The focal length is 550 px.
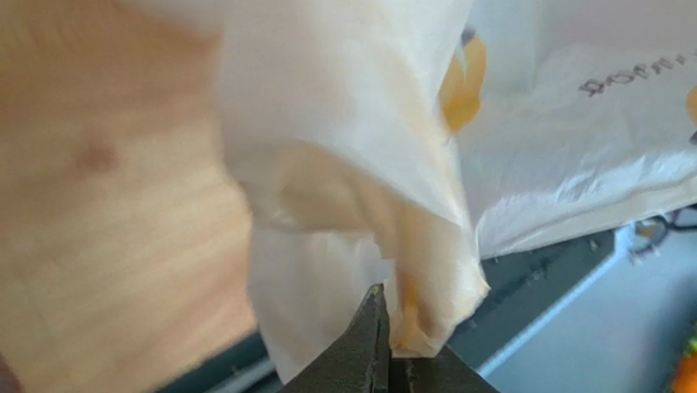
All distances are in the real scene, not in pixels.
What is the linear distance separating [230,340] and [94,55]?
5.94 inches

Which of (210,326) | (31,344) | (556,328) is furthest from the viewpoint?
(556,328)

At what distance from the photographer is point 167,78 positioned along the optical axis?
0.235 meters

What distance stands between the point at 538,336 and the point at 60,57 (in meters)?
0.447

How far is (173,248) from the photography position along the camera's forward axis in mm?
256

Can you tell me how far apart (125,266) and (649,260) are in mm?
604

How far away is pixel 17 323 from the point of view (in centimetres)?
22.4

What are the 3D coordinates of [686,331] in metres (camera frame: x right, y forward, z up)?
(0.538, 0.816, -0.214)

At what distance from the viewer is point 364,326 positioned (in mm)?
111

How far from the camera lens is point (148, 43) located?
22.7 cm

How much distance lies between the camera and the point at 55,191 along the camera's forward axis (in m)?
0.220

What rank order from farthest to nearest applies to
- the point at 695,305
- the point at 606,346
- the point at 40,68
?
the point at 695,305 > the point at 606,346 > the point at 40,68

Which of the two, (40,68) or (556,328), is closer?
(40,68)

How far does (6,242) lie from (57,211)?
20 mm

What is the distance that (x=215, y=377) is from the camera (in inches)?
11.61

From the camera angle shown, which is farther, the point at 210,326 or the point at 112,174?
the point at 210,326

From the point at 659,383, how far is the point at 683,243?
0.259 m

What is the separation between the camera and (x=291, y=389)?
0.264 feet

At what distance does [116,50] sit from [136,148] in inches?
1.52

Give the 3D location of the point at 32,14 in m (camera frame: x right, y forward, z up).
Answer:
(-0.108, 0.202, 0.062)

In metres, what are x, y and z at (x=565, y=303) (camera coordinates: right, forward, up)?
(0.212, 0.514, -0.104)

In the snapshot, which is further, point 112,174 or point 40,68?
point 112,174

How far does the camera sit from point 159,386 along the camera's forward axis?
271mm
